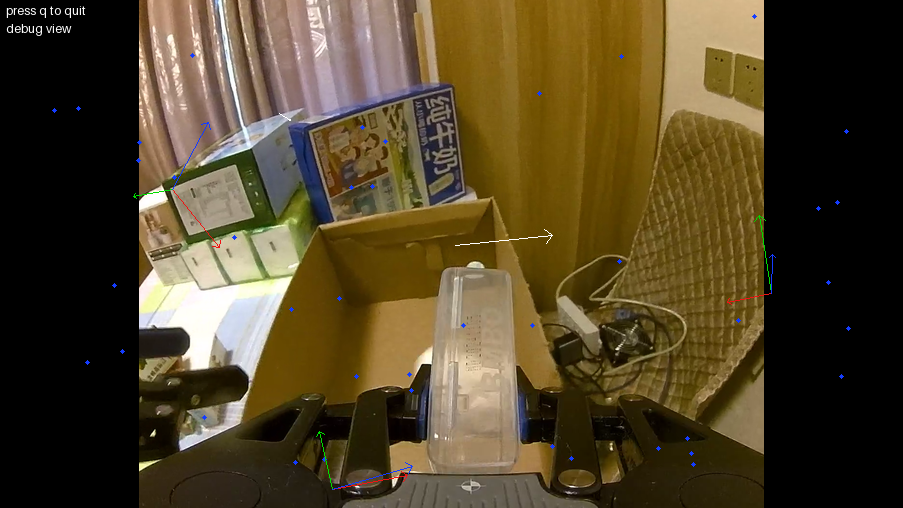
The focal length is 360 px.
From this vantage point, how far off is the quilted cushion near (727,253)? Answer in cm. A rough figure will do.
48
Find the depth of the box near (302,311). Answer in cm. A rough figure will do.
34
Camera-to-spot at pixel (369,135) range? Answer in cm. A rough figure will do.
54
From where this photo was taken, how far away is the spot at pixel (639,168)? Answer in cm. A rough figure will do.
78
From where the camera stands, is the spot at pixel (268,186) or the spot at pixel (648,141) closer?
spot at pixel (268,186)
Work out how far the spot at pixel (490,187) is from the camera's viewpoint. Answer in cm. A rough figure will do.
77
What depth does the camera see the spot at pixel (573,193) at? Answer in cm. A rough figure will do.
81
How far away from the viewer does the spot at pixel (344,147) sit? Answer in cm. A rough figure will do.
52
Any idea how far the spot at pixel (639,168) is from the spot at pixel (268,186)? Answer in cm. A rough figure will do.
80
